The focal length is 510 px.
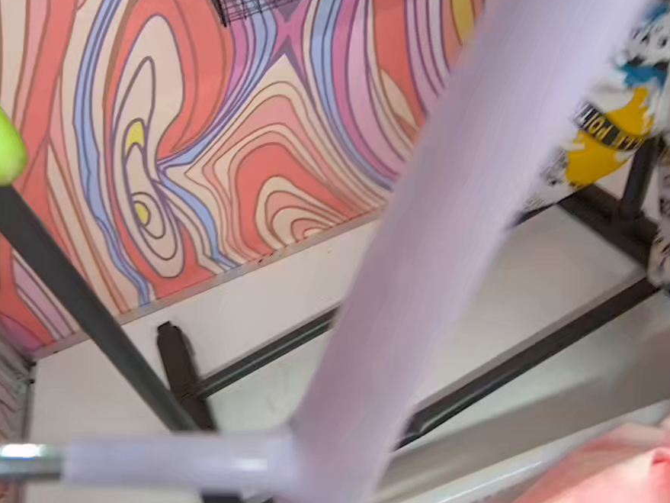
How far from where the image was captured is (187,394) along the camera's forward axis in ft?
1.88

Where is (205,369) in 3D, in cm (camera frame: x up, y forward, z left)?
(-14.1, 63.6, 16.8)

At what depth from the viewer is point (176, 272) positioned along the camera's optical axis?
734mm

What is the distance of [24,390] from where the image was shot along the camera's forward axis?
676 millimetres

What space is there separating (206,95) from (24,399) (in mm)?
470

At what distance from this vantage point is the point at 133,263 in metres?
0.70

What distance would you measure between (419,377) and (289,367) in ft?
1.90

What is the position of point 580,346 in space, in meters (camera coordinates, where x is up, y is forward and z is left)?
(-0.095, 0.583, -0.256)

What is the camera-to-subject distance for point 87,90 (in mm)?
549

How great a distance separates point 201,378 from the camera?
2.057 ft

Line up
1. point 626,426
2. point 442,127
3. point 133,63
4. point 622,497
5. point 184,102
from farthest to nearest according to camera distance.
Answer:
point 184,102, point 133,63, point 626,426, point 622,497, point 442,127

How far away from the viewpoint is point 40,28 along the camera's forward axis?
0.50 meters

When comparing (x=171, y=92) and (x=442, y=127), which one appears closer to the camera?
(x=442, y=127)

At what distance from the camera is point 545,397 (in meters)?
0.55

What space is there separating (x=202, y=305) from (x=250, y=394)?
0.551 ft

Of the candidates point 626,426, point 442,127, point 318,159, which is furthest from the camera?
point 318,159

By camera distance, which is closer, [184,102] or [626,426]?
[626,426]

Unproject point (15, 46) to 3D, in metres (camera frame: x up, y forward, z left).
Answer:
(0.201, 0.495, 0.334)

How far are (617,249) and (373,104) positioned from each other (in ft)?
1.11

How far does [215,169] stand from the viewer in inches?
26.22

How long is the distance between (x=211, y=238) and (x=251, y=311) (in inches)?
4.63

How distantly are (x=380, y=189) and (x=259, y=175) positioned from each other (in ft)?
0.63

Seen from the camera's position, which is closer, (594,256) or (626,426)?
(626,426)
